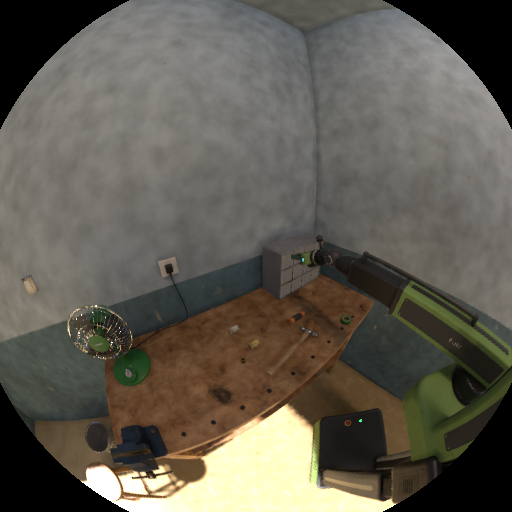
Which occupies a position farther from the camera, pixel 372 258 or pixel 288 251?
pixel 288 251

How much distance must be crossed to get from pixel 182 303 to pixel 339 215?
113.4cm

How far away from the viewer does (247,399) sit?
1.538 feet

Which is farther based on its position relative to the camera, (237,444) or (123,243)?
(237,444)

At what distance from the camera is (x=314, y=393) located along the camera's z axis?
1.09 metres

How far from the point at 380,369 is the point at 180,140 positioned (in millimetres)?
2053

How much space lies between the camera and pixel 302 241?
1.02 metres

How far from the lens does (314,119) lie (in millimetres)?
924

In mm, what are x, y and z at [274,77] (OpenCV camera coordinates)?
(112, -1083, 635)

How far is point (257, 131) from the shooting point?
0.74m

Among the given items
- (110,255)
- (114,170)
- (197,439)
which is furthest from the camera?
(110,255)

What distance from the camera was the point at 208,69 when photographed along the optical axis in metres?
0.45

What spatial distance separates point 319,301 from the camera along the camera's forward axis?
95.8 centimetres

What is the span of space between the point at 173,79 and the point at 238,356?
4.146 ft

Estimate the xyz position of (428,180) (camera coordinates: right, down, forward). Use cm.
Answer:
(90.4, -39.6, 51.0)

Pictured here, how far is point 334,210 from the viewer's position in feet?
3.60

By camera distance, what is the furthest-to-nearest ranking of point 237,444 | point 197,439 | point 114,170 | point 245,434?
point 245,434 → point 237,444 → point 114,170 → point 197,439

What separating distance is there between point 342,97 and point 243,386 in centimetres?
167.0

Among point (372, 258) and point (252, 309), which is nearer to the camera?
point (372, 258)

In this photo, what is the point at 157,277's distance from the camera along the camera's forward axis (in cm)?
71.3

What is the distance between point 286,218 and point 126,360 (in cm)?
117.6

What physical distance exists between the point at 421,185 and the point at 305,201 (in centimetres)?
78.9

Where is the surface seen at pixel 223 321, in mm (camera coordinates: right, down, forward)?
(-170, 343, 846)
